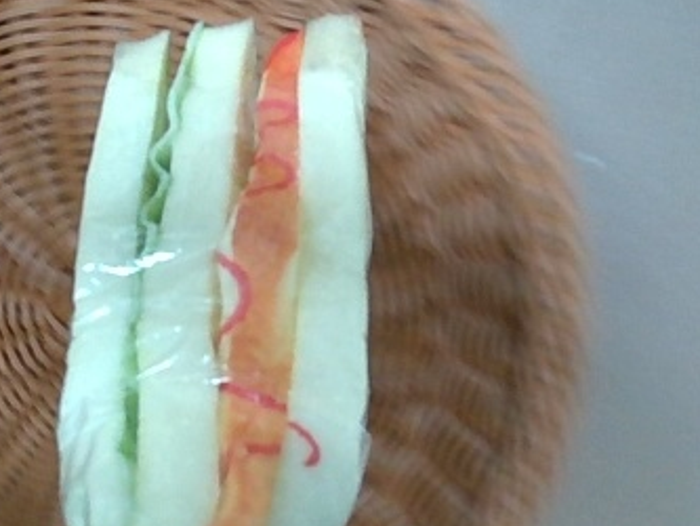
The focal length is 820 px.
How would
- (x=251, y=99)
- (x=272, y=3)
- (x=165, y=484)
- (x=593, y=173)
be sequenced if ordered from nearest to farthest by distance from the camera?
1. (x=165, y=484)
2. (x=251, y=99)
3. (x=272, y=3)
4. (x=593, y=173)

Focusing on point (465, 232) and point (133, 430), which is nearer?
point (133, 430)

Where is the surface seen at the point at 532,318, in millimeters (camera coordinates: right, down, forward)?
(52, 16, 241)

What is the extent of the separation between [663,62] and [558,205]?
0.08m

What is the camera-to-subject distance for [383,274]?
0.28 meters

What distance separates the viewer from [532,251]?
234 millimetres

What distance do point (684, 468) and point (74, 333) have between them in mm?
262

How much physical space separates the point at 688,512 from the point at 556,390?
0.383ft

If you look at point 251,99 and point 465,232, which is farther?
point 465,232

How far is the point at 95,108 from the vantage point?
0.26 metres

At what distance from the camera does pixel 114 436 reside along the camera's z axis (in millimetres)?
116

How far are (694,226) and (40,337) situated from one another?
23.1 cm

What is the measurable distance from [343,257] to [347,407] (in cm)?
2.3

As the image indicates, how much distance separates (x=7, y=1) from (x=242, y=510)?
8.16 inches

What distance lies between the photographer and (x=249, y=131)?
133 millimetres

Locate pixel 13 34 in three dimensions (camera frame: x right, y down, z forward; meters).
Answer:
(-0.110, -0.074, 0.256)

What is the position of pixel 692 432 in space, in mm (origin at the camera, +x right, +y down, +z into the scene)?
(125, 62, 311)

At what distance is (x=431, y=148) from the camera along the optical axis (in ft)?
0.83

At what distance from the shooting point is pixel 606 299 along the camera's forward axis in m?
0.30

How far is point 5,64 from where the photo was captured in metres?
0.26

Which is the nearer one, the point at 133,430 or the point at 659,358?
the point at 133,430

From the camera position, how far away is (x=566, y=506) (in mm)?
317

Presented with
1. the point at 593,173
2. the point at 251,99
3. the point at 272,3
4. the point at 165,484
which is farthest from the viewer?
the point at 593,173
